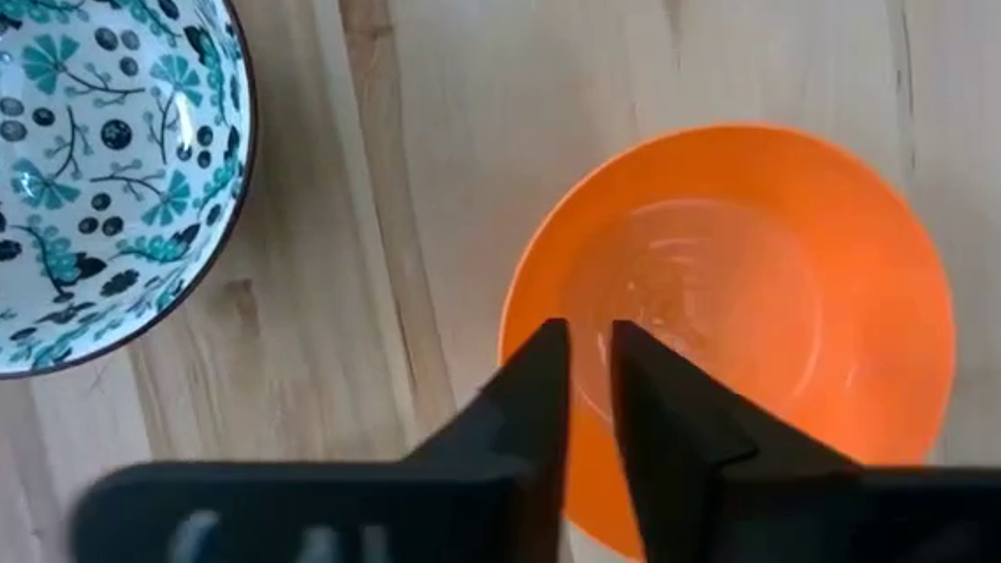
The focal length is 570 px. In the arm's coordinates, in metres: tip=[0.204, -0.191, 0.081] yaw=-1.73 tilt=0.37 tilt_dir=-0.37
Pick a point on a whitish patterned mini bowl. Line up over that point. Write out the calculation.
Whitish patterned mini bowl: pixel (116, 104)
Where the gripper would land: (557, 310)
Error right in the picture ≈ -0.134 m
Error up in the picture ≈ 0.066 m
Picture right, in the arm's axes = (cos(yaw), sin(yaw)) = (cos(-1.73), sin(-1.73)) = (-0.159, -0.987)
Picture up, in the arm's axes = (-sin(yaw), cos(yaw)) = (0.987, -0.159)
Move = error right × picture right + error up × picture up = -0.134 × (-0.159, -0.987) + 0.066 × (0.987, -0.159) = (0.086, 0.122) m
New position = tip + move = (0.204, -0.191) + (0.086, 0.122) = (0.290, -0.069) m
Distance to move = √(0.086² + 0.122²) = 0.149 m
Lined up before the move (within 0.02 m)? 0.149 ≥ 0.02, so no
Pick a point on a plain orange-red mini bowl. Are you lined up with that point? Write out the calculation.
Plain orange-red mini bowl: pixel (736, 238)
Where the gripper would land: (557, 310)
Error right in the picture ≈ 0.061 m
Error up in the picture ≈ 0.025 m
Picture right, in the arm's axes = (cos(yaw), sin(yaw)) = (cos(-1.73), sin(-1.73)) = (-0.159, -0.987)
Picture up, in the arm's axes = (-sin(yaw), cos(yaw)) = (0.987, -0.159)
Move = error right × picture right + error up × picture up = 0.061 × (-0.159, -0.987) + 0.025 × (0.987, -0.159) = (0.015, -0.064) m
New position = tip + move = (0.204, -0.191) + (0.015, -0.064) = (0.219, -0.255) m
Distance to move = √(0.015² + (-0.064)²) = 0.066 m
Lined up (within 0.02 m)? 0.066 ≥ 0.02, so no
